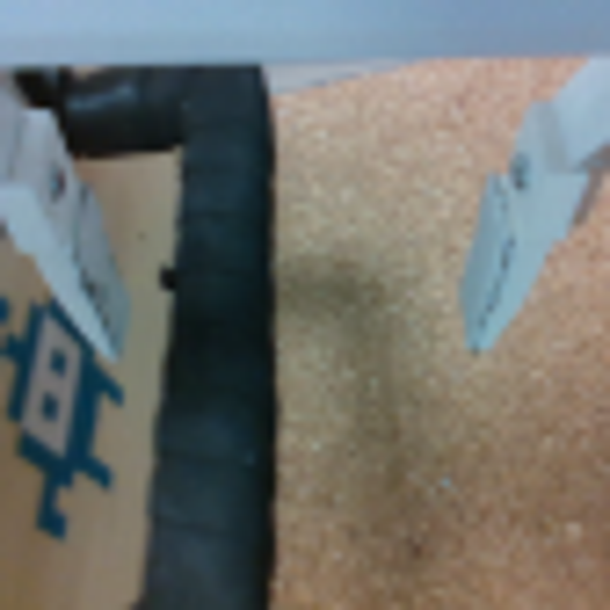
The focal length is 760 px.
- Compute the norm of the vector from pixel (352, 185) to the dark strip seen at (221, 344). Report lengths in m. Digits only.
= 0.237
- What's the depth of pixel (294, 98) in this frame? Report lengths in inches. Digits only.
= 18.2
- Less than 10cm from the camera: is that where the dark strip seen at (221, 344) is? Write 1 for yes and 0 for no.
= 0
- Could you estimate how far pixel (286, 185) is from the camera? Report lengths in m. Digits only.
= 0.425
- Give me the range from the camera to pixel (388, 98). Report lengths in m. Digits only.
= 0.442
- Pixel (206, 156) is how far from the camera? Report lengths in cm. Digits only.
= 22.0
